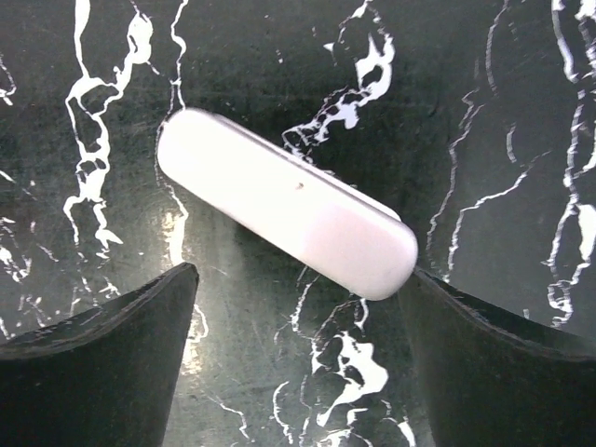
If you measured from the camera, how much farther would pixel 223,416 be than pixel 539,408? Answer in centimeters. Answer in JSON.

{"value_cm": 14.1}

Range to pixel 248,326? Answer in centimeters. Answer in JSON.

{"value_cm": 19.1}

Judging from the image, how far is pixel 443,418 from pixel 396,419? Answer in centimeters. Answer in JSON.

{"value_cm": 11.0}

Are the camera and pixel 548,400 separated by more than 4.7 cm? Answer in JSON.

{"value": true}

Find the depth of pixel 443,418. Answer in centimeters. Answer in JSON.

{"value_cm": 10.3}

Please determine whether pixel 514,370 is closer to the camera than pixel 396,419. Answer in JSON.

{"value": true}

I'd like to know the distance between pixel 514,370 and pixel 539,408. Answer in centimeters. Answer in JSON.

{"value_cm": 0.7}

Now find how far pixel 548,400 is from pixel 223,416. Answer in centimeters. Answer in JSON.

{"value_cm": 18.4}

